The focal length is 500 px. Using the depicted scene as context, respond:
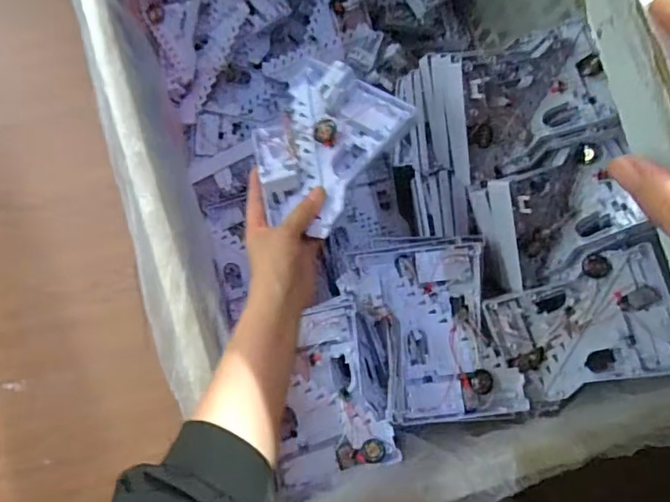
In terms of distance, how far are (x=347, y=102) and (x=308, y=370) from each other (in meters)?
0.286

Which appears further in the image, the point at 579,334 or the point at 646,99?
the point at 579,334

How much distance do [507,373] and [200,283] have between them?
336mm

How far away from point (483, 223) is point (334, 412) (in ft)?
0.917

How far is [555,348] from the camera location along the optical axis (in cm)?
56.2

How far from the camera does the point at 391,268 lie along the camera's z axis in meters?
0.560

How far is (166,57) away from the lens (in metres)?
0.717

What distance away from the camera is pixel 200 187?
699mm

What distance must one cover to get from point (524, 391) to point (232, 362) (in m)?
0.337

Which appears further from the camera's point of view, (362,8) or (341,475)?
(362,8)

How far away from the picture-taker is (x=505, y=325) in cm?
55.8

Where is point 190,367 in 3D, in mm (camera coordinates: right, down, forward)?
(-138, 111, 467)

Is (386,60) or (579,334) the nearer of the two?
(579,334)

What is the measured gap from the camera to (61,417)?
812mm

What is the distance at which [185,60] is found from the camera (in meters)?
0.692

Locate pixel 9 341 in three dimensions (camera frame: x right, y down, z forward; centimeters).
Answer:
(-56.4, 15.7, 83.1)

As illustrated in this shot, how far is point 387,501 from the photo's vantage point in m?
0.469

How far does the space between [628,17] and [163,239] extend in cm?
39.7

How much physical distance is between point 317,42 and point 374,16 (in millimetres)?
143

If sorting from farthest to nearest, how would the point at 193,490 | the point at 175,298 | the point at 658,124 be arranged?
the point at 175,298 → the point at 193,490 → the point at 658,124

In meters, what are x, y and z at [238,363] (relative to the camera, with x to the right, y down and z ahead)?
(-0.076, 0.088, 0.387)

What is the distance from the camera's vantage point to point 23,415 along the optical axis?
80.9 centimetres

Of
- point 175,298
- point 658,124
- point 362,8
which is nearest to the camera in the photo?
point 658,124
